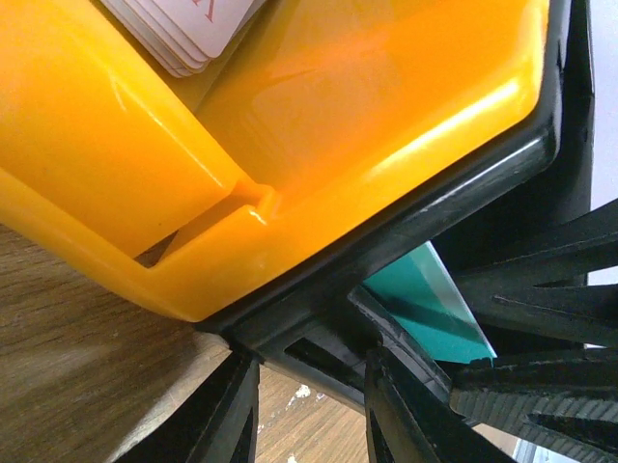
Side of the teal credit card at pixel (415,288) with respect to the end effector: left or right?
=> Right
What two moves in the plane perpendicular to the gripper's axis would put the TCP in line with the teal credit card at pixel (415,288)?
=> 2.5 cm to the right; 2.1 cm up
